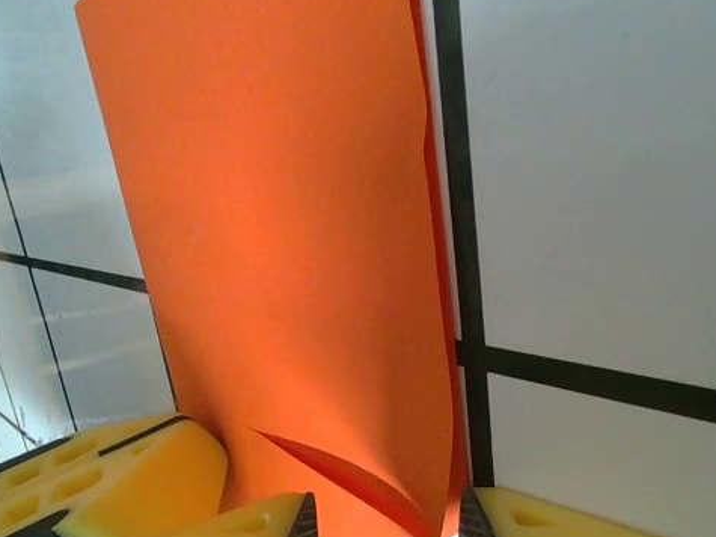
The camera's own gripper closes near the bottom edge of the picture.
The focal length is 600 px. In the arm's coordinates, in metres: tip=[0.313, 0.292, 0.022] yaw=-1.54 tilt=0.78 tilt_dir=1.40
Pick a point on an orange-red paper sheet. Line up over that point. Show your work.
Orange-red paper sheet: at (253, 56)
Going straight down, the gripper lands at: (425, 495)
Gap right in the image ≈ -0.034 m
Gap up in the image ≈ 0.069 m
Image right, in the arm's axes = (cos(yaw), sin(yaw)) = (cos(-1.54), sin(-1.54)) = (0.031, -1.000)
Image up, in the arm's axes = (-sin(yaw), cos(yaw)) = (1.000, 0.031)
Move = gap right × image right + gap up × image up = -0.034 × (0.031, -1.000) + 0.069 × (1.000, 0.031) = (0.068, 0.036) m
Target = tip + move = (0.313, 0.292) + (0.068, 0.036) = (0.381, 0.328) m
Distance to move = √(0.068² + 0.036²) = 0.077 m
Already lined up (within 0.02 m)? 0.077 ≥ 0.02, so no
